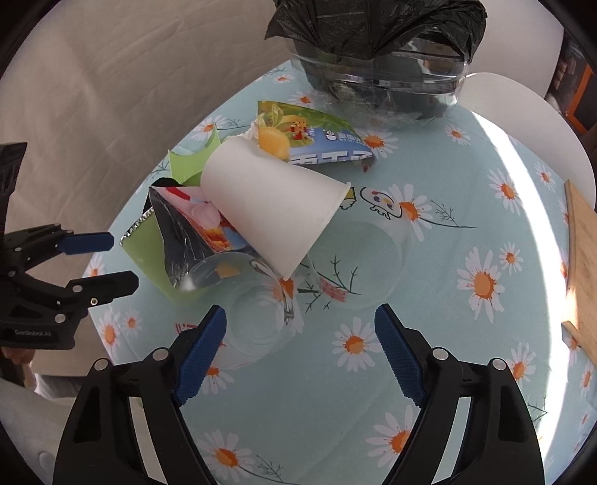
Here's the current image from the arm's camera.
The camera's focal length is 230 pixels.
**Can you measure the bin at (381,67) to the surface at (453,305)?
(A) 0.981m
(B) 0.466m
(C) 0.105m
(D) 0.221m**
D

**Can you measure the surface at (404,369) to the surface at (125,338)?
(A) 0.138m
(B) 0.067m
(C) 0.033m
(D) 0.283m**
D

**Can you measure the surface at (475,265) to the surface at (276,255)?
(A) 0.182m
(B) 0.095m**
A

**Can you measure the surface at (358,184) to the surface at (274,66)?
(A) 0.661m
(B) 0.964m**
A

